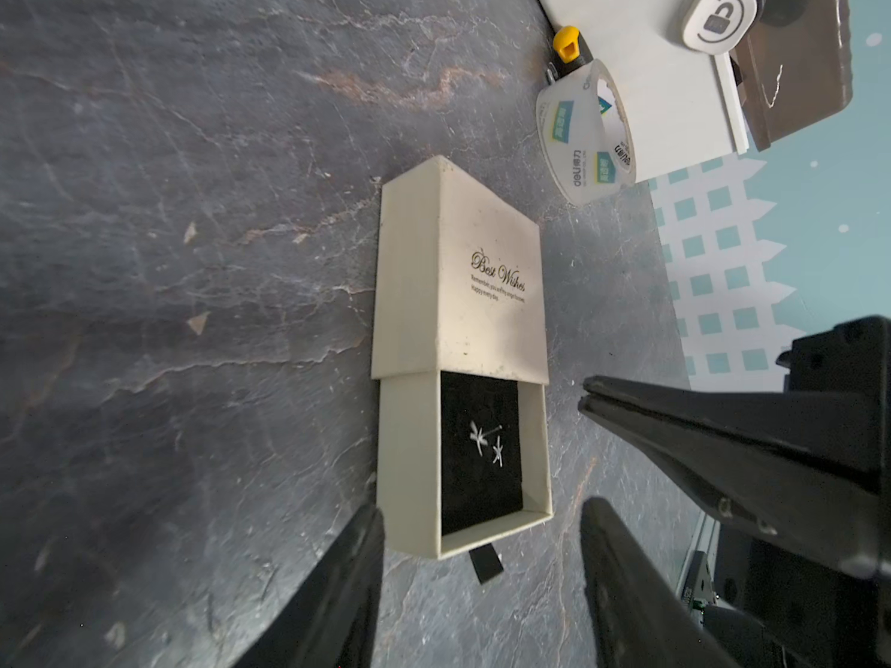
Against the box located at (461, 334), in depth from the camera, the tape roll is farther.
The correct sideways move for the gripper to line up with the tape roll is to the right.
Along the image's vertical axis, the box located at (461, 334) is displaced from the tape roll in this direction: down.
